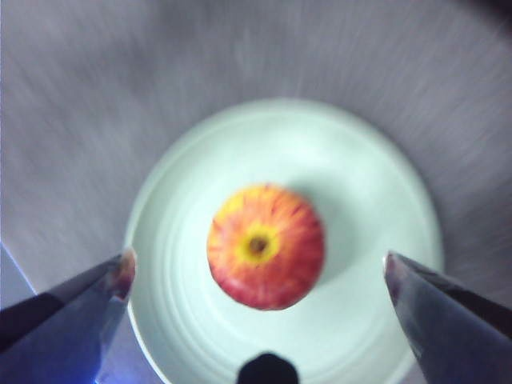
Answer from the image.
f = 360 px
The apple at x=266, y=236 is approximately 6.1 cm in width.
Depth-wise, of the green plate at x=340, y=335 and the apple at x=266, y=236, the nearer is the apple.
